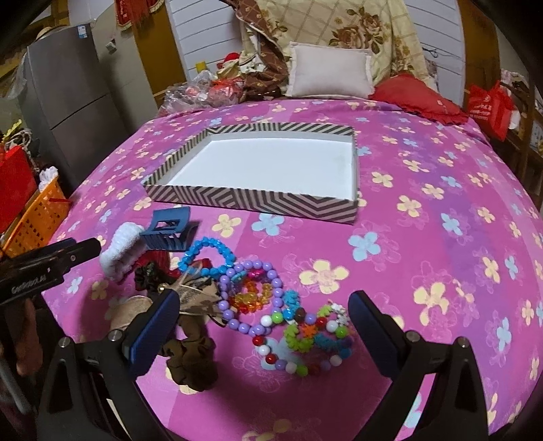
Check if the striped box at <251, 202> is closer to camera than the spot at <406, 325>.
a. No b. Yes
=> a.
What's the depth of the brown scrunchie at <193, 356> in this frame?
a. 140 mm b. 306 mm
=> a.
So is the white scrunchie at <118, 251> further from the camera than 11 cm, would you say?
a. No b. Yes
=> b.
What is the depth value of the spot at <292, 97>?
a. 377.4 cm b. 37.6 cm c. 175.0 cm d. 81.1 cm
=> d.
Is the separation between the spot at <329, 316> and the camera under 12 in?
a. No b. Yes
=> b.
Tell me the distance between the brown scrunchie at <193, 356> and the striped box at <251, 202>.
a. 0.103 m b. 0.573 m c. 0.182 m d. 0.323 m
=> c.
